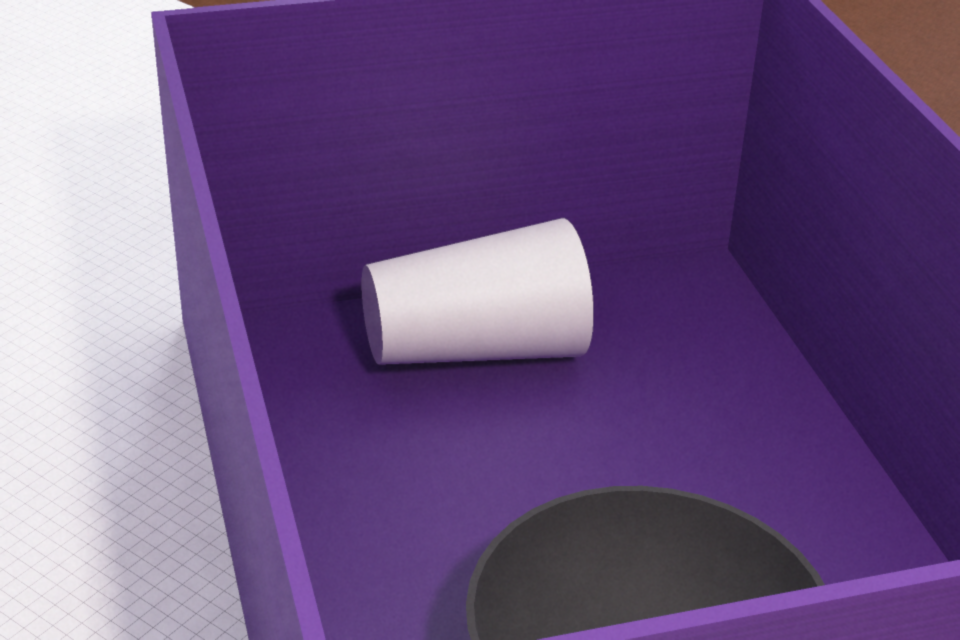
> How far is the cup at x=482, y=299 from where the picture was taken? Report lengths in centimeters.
Looks like 73.6 cm.
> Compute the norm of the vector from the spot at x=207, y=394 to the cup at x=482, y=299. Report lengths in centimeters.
Roughly 13.6 cm.
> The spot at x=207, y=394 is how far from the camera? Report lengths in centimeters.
Around 68.1 cm.
